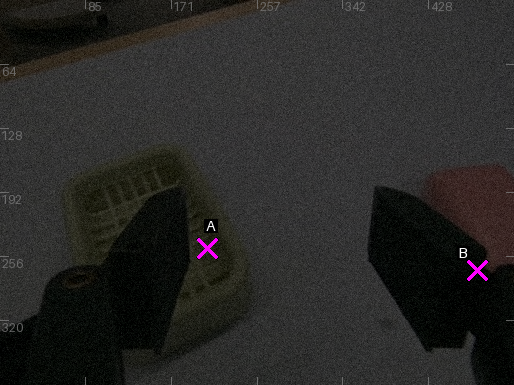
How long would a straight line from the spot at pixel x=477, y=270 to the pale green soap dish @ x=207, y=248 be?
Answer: 6.1 in
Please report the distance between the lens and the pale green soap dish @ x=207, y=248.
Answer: 8.1 in
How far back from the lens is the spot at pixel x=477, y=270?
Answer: 2.8 in
